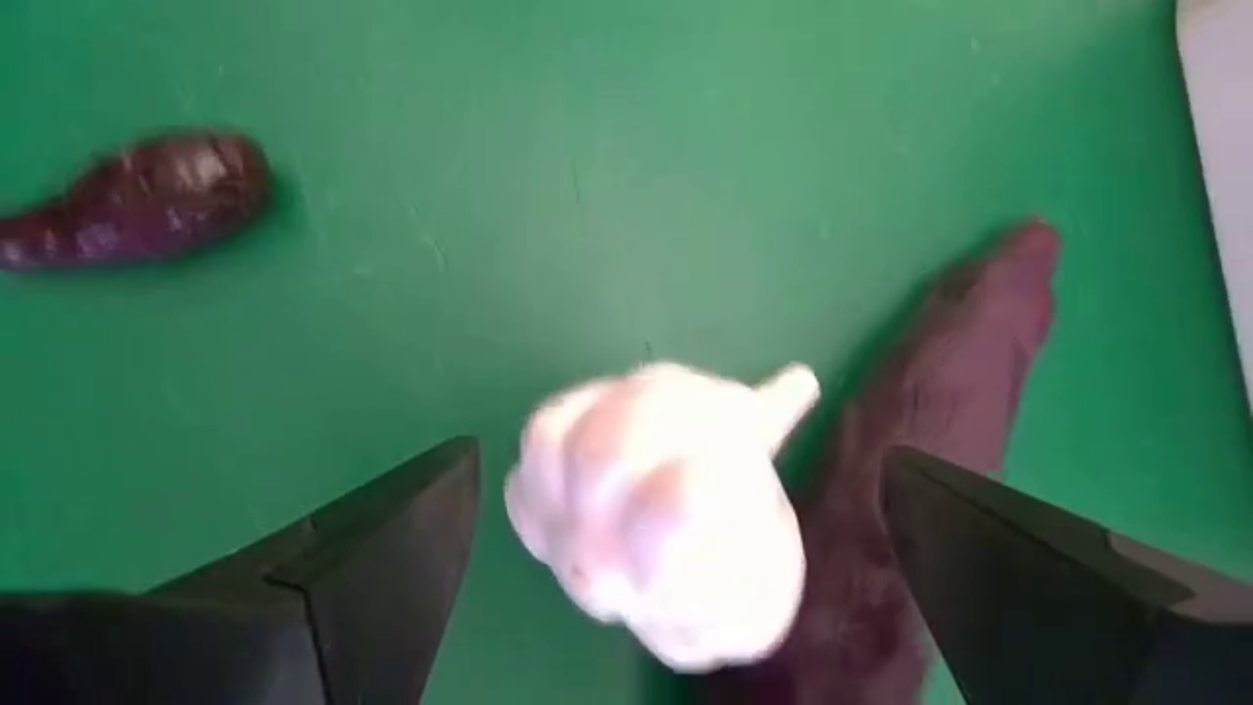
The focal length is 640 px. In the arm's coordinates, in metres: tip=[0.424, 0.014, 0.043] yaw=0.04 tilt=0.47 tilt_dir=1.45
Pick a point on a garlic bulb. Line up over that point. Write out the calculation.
Garlic bulb: at (662, 514)
Where the gripper would land: (692, 464)
Offset right in the picture ≈ -0.006 m
Offset up in the picture ≈ -0.007 m
Picture right, in the arm's axes = (cos(yaw), sin(yaw)) = (cos(0.04), sin(0.04)) = (0.999, 0.040)
Picture up, in the arm's axes = (-sin(yaw), cos(yaw)) = (-0.040, 0.999)
Move = offset right × picture right + offset up × picture up = -0.006 × (0.999, 0.040) + (-0.007) × (-0.040, 0.999) = (-0.006, -0.007) m
Goal = tip + move = (0.424, 0.014) + (-0.006, -0.007) = (0.418, 0.007) m
Distance to move = √((-0.006)² + (-0.007)²) = 0.009 m
Lined up already (within 0.02 m)? 0.009 < 0.02, so yes
